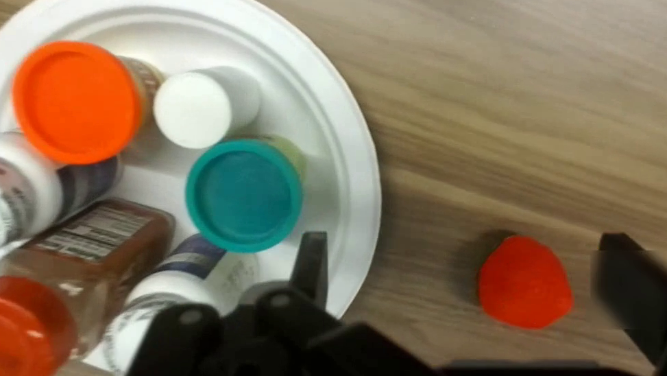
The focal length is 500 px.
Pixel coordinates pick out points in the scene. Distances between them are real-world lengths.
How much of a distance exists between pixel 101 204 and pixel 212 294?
0.296 ft

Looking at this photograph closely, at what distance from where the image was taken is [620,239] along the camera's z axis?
0.453ft

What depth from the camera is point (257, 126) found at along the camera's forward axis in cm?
26.6

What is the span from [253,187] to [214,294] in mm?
52

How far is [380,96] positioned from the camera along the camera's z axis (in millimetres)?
256

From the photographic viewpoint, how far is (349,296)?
26.9cm

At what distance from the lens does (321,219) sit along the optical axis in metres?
0.275

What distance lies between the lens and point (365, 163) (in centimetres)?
24.9

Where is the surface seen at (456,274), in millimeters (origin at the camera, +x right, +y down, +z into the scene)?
(70, 49, 281)

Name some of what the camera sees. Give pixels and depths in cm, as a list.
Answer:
- plate (360, 194): 25.4 cm

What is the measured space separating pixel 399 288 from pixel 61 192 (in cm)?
17.6

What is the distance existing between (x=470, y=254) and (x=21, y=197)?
0.214m

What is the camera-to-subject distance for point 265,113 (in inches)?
10.34

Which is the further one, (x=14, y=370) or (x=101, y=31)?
(x=101, y=31)

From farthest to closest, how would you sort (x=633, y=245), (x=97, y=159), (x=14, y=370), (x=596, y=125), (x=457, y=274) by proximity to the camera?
1. (x=457, y=274)
2. (x=596, y=125)
3. (x=97, y=159)
4. (x=14, y=370)
5. (x=633, y=245)

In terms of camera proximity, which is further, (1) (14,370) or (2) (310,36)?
(2) (310,36)

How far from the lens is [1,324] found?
191mm

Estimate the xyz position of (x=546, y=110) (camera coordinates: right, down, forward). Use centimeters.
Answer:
(10.9, -3.9, 25.0)
